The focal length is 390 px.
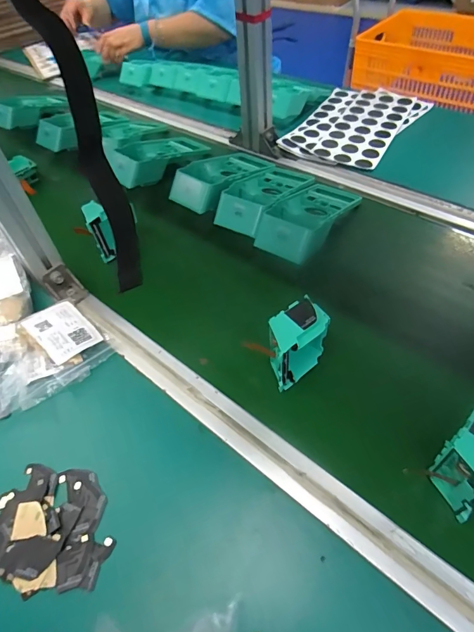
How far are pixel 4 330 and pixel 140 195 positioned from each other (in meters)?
0.316

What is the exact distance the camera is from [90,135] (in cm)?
26.2

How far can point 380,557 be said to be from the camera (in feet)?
1.023

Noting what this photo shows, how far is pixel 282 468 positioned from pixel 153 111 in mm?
822

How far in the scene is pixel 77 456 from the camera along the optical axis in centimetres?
39.8

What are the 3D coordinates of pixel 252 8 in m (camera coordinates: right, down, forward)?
(0.023, -0.447, 0.568)

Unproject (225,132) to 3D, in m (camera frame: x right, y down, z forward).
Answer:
(-0.022, -0.369, 0.783)

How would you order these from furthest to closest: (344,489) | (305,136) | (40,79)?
(40,79), (305,136), (344,489)

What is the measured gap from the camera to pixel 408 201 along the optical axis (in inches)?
23.69

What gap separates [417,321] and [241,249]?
247 millimetres

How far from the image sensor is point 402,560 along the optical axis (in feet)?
1.011

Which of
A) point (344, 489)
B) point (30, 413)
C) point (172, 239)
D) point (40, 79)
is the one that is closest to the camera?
point (344, 489)

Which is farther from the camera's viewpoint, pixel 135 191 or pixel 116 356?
pixel 135 191

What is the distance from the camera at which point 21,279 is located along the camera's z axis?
1.672ft

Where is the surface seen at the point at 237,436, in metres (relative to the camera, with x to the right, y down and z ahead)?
(0.001, 0.120, 0.389)

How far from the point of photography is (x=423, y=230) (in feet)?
1.818

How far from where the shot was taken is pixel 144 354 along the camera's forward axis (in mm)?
458

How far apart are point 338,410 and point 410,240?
278 millimetres

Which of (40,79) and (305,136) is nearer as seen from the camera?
(305,136)

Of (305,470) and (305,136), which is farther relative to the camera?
(305,136)

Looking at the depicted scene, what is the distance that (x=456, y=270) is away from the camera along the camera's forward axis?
0.500m

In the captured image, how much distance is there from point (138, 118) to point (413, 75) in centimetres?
127.8

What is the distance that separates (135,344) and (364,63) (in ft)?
5.782
